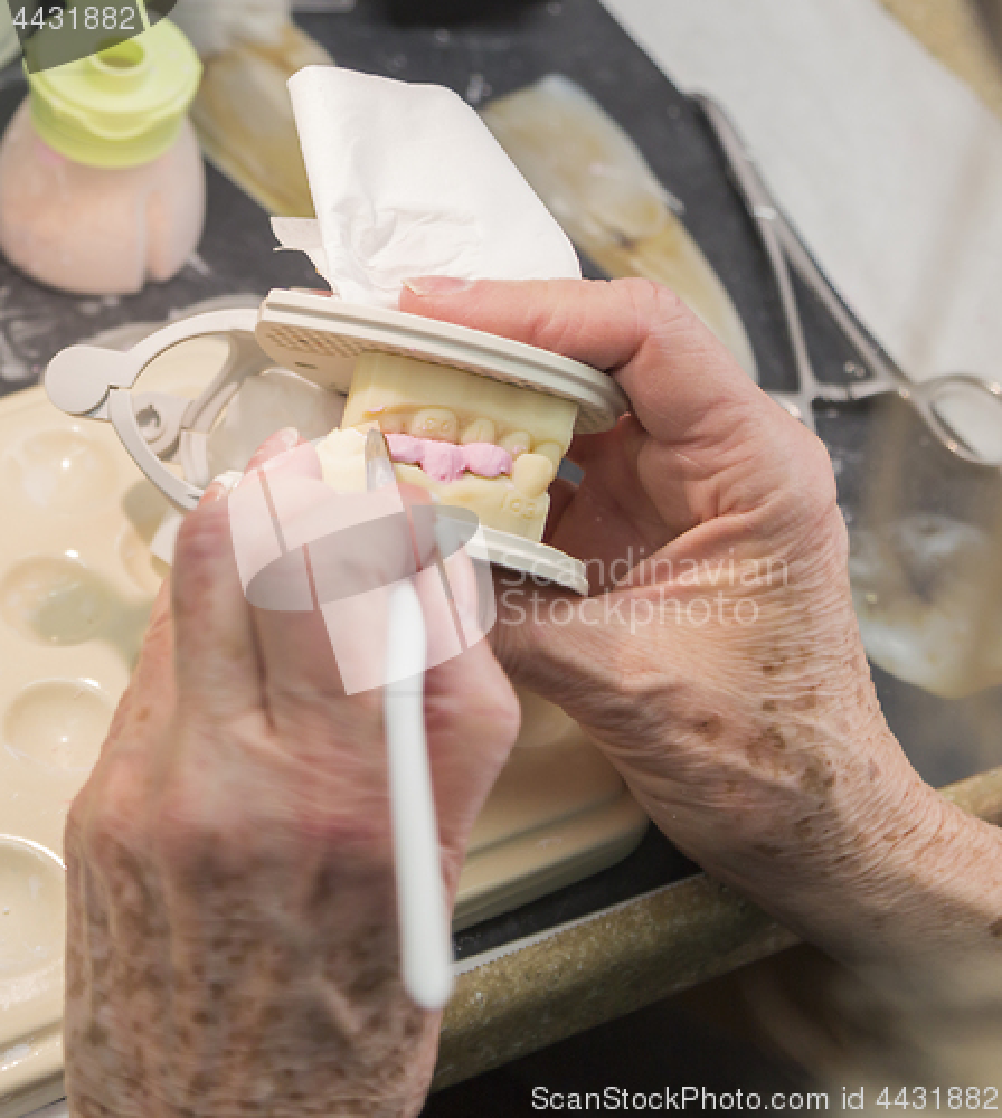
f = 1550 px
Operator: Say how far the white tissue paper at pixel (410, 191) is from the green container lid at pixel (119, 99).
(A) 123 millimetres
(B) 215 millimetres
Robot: A
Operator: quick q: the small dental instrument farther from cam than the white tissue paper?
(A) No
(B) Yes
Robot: A
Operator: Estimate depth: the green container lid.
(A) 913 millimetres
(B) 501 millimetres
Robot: B
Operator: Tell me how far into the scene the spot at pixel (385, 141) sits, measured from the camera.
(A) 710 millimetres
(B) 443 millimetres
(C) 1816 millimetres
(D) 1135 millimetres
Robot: B
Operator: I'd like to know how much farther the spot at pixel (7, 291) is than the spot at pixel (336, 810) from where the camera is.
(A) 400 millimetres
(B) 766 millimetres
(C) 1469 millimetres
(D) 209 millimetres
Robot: D
